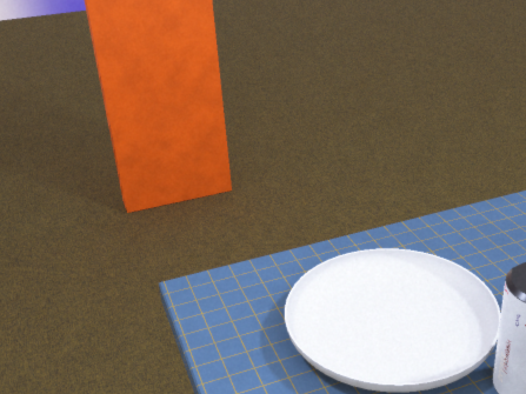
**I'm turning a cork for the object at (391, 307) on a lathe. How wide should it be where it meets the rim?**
21 centimetres

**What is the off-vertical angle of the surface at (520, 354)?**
0 deg

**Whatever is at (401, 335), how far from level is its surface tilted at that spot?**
0 deg

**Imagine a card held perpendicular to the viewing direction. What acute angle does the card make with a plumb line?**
29 deg

